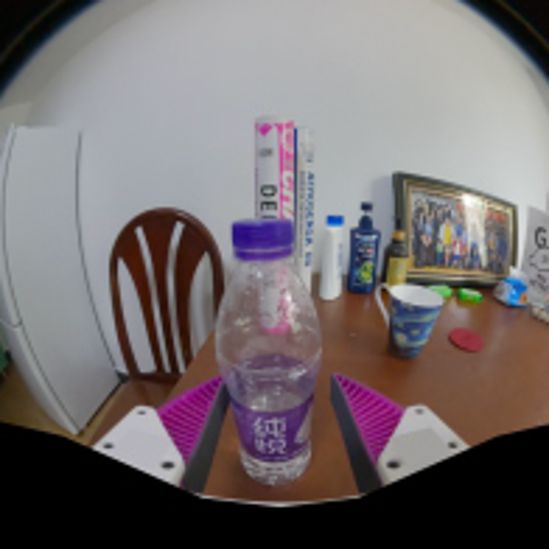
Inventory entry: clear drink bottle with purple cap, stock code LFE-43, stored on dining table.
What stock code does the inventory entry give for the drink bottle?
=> LFE-43
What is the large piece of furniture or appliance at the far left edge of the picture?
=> A white refrigerator, it appears
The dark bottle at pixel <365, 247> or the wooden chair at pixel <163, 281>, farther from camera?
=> wooden chair
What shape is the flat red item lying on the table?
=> Round, like a disc
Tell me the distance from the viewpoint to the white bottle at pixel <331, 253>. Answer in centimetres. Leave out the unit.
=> 55.6
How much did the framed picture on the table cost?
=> The photo can't show what the framed picture cost.
